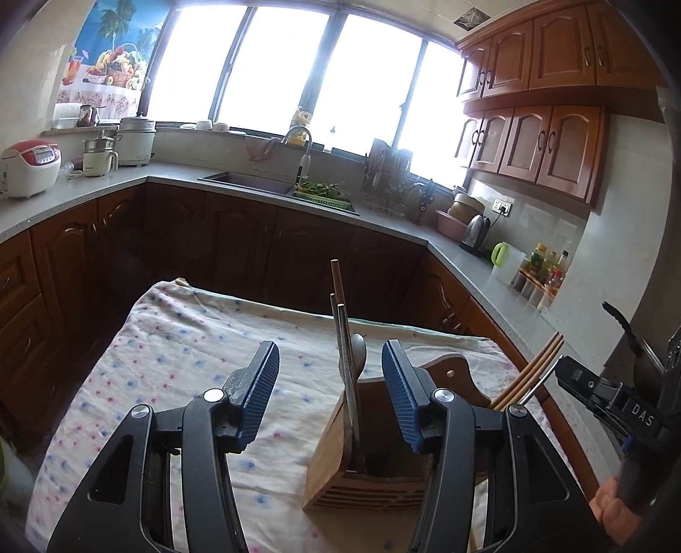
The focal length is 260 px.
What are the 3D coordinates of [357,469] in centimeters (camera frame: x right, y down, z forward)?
(2.0, 12.7, 14.1)

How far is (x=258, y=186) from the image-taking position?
1.411m

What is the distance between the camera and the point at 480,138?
1.209 m

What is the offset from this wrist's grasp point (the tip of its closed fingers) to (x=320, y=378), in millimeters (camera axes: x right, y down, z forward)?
(-10, 107, 225)

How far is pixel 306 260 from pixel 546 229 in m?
1.249

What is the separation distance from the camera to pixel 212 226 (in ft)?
3.714

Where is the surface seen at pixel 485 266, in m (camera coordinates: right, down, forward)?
(0.783, -0.063, 1.133)

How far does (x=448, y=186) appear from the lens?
5.713 ft

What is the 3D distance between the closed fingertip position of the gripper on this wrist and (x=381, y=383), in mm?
74

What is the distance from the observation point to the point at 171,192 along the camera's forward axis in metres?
1.037

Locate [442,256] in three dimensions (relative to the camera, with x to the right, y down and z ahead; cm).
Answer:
(48.3, -9.4, 103.0)

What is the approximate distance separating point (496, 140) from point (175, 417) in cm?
162.1

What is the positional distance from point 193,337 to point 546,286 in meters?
1.110

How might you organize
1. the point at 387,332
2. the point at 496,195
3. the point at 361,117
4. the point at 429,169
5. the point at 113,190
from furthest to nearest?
the point at 429,169 → the point at 361,117 → the point at 496,195 → the point at 113,190 → the point at 387,332

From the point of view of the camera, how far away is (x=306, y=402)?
31.1 centimetres

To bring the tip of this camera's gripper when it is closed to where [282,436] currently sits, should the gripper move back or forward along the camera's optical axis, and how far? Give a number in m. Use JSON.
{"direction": "forward", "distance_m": 0.128}

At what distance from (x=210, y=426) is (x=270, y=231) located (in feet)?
3.767

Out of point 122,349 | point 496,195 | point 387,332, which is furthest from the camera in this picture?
point 496,195

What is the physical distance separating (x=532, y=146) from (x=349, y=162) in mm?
1073

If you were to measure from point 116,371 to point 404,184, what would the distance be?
1.533 metres

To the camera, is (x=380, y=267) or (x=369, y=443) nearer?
(x=369, y=443)

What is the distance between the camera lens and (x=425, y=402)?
75 millimetres

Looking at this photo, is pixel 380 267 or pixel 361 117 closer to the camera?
pixel 380 267

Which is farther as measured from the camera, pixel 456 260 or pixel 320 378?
pixel 456 260

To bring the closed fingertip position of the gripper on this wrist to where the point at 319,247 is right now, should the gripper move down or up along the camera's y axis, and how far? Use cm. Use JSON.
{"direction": "up", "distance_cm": 17.9}

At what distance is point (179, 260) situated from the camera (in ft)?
3.928

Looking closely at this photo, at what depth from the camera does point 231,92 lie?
4.753ft
